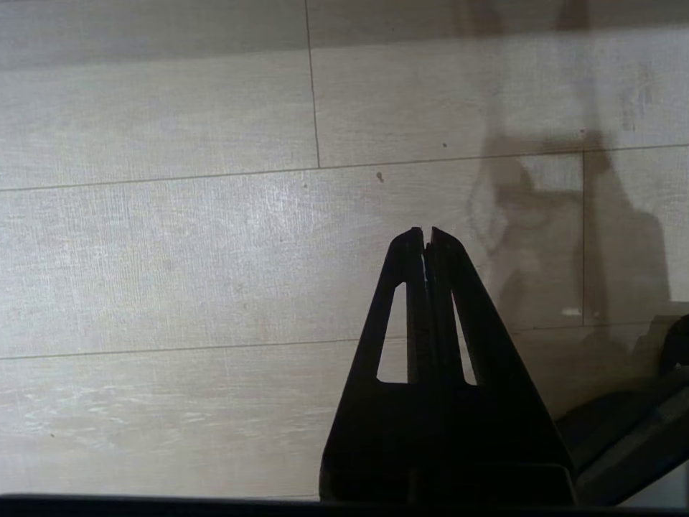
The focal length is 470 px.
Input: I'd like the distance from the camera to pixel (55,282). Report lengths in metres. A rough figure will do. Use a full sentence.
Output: The camera sees pixel (55,282) at a depth of 0.57 m.
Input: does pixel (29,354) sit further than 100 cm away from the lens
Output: no
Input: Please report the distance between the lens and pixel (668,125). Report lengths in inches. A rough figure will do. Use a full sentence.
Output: Along the camera's viewing axis, pixel (668,125) is 18 in out.
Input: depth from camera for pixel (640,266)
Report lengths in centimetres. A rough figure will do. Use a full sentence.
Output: Pixel (640,266) sits 49 cm from the camera.
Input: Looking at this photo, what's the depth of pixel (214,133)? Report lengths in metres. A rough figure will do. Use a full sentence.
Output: The z-distance from the camera to pixel (214,133) is 0.52 m.
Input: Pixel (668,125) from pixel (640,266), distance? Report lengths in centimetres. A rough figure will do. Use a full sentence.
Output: Between pixel (668,125) and pixel (640,266), the distance is 15 cm.
